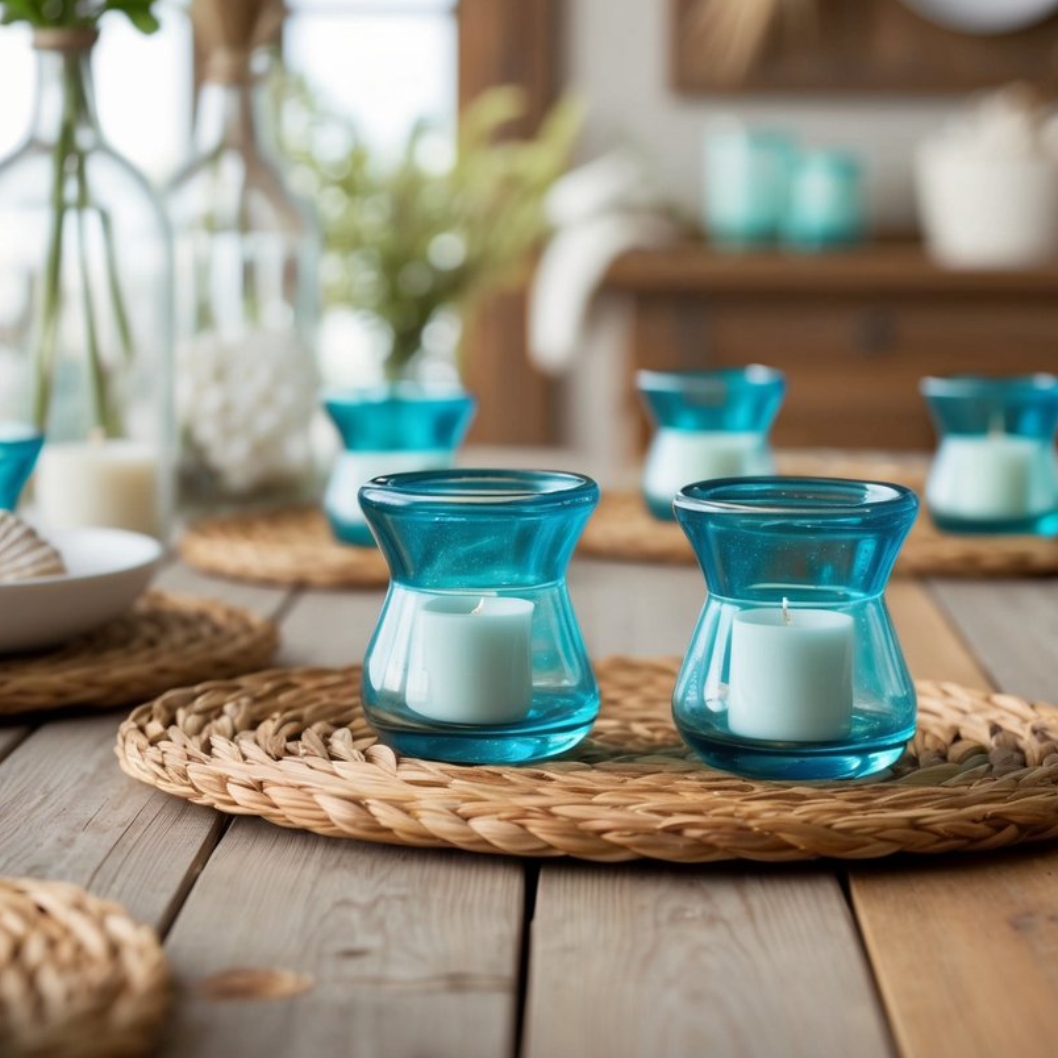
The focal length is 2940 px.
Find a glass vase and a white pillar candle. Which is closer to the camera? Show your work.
Glass vase: at (70, 308), depth ≈ 153.3 cm
White pillar candle: at (790, 675), depth ≈ 102.5 cm
Compare the depths: 102.5 < 153.3
Answer: white pillar candle
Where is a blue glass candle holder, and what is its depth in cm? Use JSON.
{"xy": [480, 616], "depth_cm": 104.0}
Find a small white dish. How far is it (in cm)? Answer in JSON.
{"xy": [48, 595], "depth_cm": 122.4}
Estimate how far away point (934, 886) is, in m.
0.977
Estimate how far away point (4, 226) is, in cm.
151.5
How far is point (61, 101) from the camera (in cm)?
150.9
